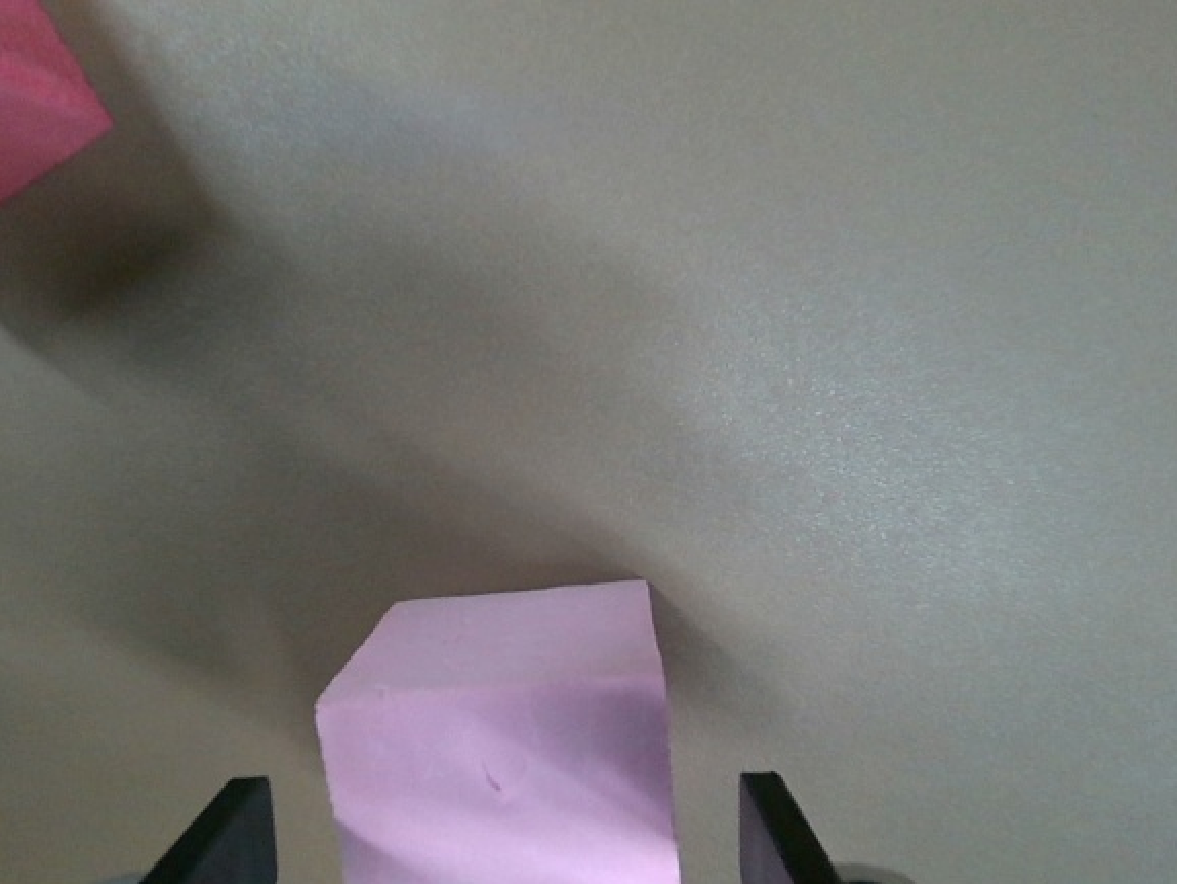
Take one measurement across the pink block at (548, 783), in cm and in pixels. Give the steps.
True span ~ 6.2 cm
Opposite edges: (330, 800), (669, 774)
Span in the image = sqrt((669 - 330)**2 + (800 - 774)**2) = 340 px
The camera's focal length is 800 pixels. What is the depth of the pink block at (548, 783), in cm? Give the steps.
Distance from the camera = focal length * true span / span in the image = 800 * 6.2 / 340 = 14.6 cm
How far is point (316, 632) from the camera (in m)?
0.203
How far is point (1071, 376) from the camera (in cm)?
18.5
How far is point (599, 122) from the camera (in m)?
0.179
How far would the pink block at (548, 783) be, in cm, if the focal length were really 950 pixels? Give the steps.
Distance from the camera = focal length * true span / span in the image = 950 * 6.2 / 340 = 17.3 cm
